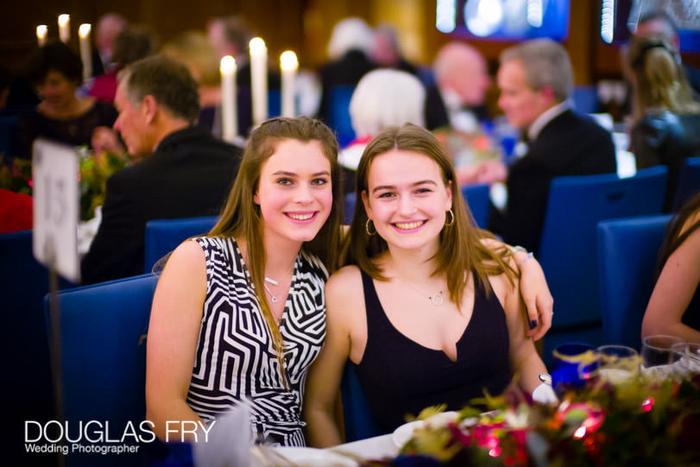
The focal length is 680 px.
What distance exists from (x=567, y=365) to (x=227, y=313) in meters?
0.80

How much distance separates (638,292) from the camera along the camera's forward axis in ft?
7.14

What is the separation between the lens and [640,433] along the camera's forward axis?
1.04m

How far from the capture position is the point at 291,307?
1.73m

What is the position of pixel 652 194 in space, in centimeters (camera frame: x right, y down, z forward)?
(130, -17, 293)

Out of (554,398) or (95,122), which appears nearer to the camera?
(554,398)

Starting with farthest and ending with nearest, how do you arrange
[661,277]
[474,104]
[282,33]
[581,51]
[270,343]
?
[282,33] > [581,51] > [474,104] > [661,277] > [270,343]

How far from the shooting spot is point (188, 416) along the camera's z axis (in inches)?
62.1

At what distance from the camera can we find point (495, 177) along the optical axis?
3.66 m

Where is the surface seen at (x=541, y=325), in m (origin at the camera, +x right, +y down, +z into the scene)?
(0.53, 0.25, 1.86)

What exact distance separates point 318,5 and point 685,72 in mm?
6245

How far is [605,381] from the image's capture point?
1.17m

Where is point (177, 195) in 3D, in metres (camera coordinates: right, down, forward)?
(-0.65, -0.14, 2.55)

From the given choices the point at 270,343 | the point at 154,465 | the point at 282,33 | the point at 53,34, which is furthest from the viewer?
the point at 282,33

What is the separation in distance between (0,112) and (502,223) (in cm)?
233

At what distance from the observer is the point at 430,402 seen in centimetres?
176

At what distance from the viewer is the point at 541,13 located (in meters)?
7.32

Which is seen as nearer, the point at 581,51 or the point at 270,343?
the point at 270,343

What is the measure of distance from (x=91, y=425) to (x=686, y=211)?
5.73 feet

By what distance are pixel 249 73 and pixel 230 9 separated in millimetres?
3164

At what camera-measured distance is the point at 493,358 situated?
1.80m

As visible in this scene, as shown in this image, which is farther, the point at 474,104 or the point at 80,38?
the point at 474,104

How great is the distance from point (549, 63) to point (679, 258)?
67.6 inches
